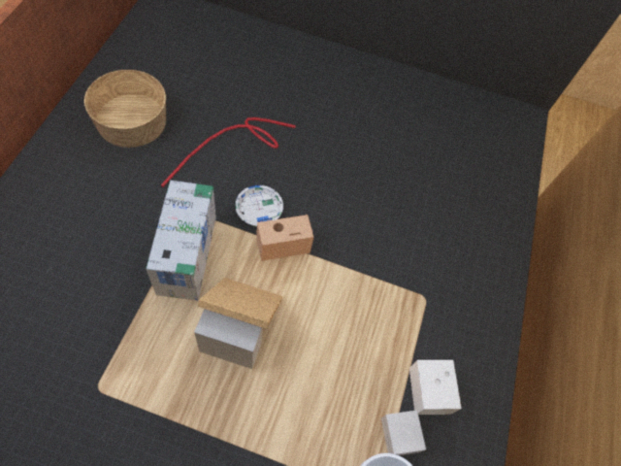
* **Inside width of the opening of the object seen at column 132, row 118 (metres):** 0.128 metres
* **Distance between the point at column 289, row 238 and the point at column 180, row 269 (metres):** 0.171 metres
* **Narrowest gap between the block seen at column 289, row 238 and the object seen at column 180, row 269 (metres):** 0.070 metres
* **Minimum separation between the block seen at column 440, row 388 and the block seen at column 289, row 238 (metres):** 0.233 metres
